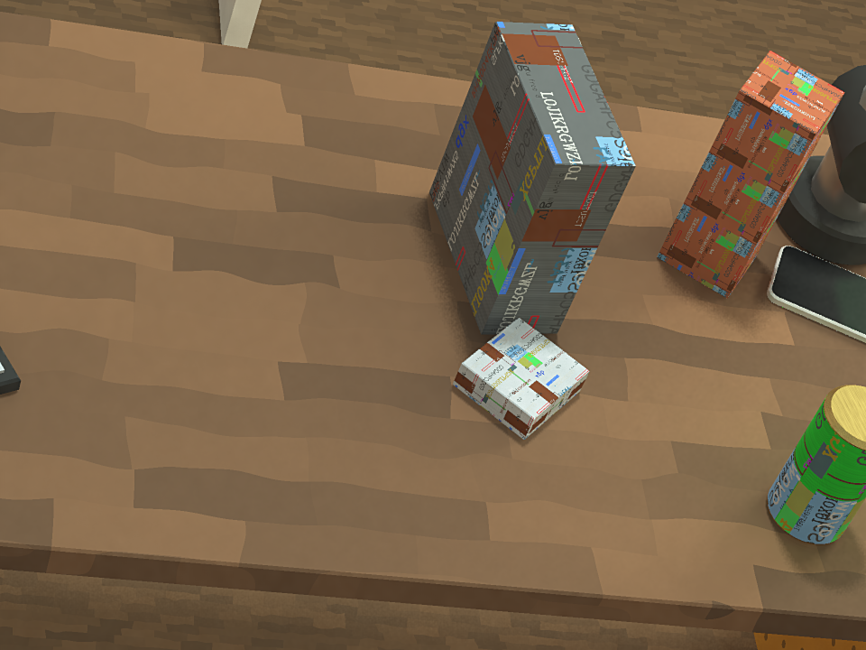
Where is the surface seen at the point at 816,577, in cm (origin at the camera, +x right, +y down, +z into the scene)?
(29.5, 19.4, 178.8)

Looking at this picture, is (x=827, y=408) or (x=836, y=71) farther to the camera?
(x=836, y=71)

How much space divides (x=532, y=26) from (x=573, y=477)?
0.358 m

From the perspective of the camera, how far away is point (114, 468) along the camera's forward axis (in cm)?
166.6

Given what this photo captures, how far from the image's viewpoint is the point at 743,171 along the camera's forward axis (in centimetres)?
189.8

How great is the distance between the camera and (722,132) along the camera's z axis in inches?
74.27

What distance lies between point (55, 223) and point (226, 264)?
13.8cm

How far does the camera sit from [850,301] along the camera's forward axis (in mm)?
2009

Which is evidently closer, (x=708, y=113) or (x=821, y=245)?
(x=821, y=245)

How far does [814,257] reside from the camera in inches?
80.18

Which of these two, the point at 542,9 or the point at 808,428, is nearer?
the point at 808,428

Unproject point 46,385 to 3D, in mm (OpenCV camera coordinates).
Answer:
(-283, 45, 1701)

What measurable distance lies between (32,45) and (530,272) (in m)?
0.473

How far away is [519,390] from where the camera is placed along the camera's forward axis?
5.896 feet

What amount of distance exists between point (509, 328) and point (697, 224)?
0.213 metres

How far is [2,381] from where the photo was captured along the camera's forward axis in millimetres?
1674

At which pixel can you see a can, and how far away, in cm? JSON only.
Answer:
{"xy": [824, 471], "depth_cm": 175.3}

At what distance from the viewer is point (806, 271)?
202.1 centimetres
